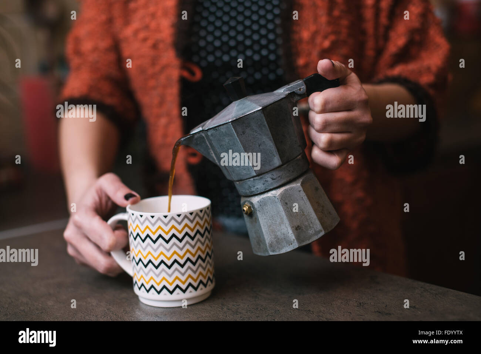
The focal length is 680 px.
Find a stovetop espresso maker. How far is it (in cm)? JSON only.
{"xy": [278, 169], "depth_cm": 60.3}
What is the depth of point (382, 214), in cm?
90.2
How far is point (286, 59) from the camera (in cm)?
82.9
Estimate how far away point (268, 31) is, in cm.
85.1
